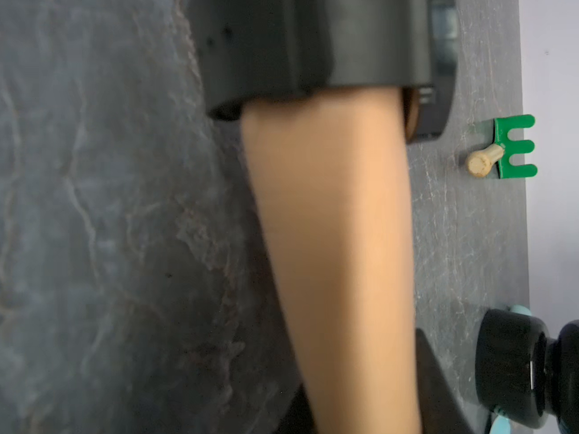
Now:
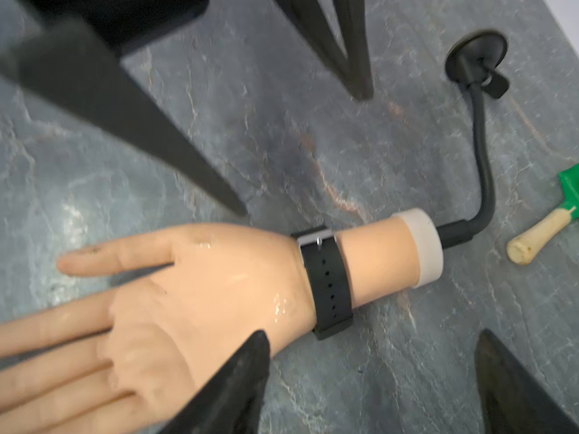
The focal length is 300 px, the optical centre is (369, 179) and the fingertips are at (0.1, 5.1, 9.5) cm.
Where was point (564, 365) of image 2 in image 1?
[466, 268]
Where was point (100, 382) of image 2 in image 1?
out of view
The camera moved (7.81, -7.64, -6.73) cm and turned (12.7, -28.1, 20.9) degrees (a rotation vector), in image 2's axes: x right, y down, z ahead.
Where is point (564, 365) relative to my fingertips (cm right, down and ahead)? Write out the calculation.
Match in image 1: (466, 268)
Lens distortion: small
Without the rotation = (466, 268) rotated by (-12.7, 28.1, -20.9) degrees = (767, 303)
Parallax in x = 767 − 564 = 203 px
Pixels from centre = 767 − 369 = 398 px
Depth = (focal length × move right − pixels from centre × move ahead) / parallax = (300 × 7.81 − 398 × (-6.73)) / 203 = (2343 − (-2678.54)) / 203 = 5021.54 / 203 = 24.7 cm
Right of the camera ≈ 16.1 cm
Down from the camera ≈ 14.3 cm
Offset = (right, down, depth) − fingertips = (16.1, 14.3, 24.7) − (0.1, 5.1, 9.5) = (16.0, 9.2, 15.2) cm
If I closed now, would that point be between the fingertips? no
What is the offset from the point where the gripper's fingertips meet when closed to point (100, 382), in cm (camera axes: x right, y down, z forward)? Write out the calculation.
Match in image 1: out of view, so can't triangulate
Depth by eye ≈ 14.5 cm
Right of the camera ≈ -13.1 cm
Down from the camera ≈ 9.2 cm
Offset = (right, down, depth) − fingertips = (-13.1, 9.2, 14.5) − (0.1, 5.1, 9.5) = (-13.2, 4.1, 5.0) cm
If I closed now, would that point be between the fingertips? no
